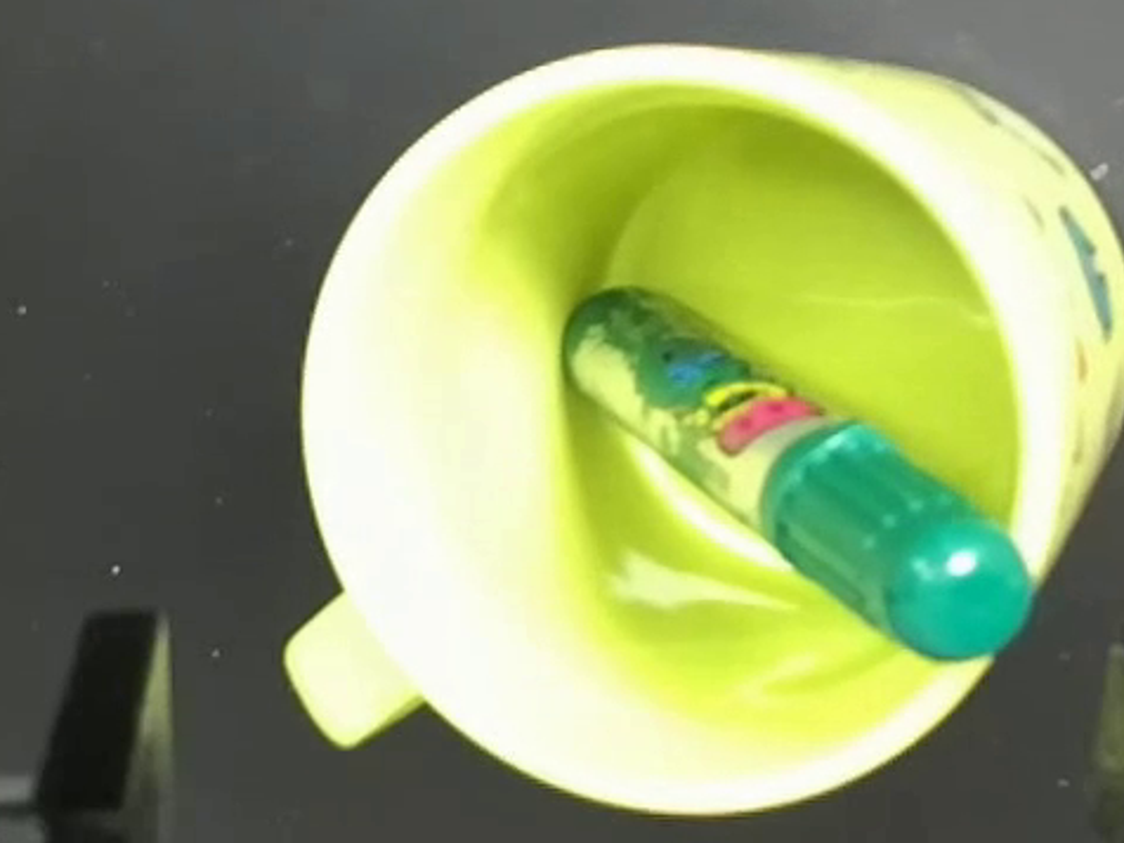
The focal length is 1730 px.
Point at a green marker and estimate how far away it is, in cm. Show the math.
Position in the image: (782, 471)
Endpoints: (752, 530), (839, 414)
Size in the image = √((839 − 752)² + (530 − 414)²) = 145 px
True size ≈ 1.6 cm
Distance = focal length × true size / size in the image = 1730 × 1.6 / 145 = 19.1 cm
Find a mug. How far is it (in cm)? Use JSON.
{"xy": [428, 421], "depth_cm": 23.0}
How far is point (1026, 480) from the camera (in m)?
0.173
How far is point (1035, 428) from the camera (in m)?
0.171
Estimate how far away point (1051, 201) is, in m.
0.213
